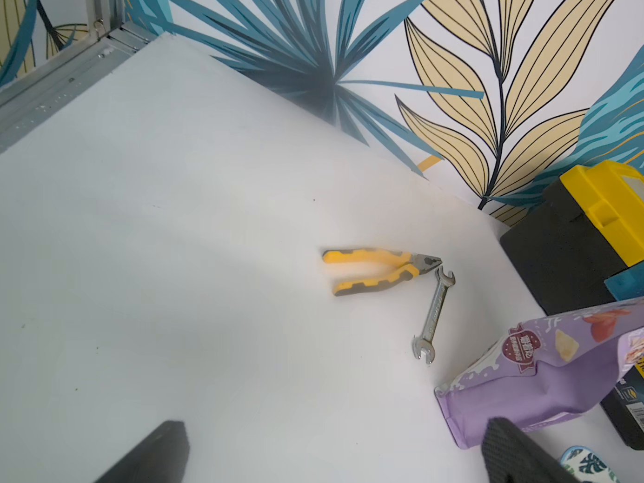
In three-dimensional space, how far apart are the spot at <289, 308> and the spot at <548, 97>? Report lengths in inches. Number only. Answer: 18.7
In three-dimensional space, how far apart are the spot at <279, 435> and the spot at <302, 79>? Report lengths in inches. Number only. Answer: 17.6
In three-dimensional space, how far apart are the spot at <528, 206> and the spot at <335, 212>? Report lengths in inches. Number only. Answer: 16.6
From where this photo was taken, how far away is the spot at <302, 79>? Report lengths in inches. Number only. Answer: 19.1
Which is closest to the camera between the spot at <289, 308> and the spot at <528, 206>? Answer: spot at <289, 308>
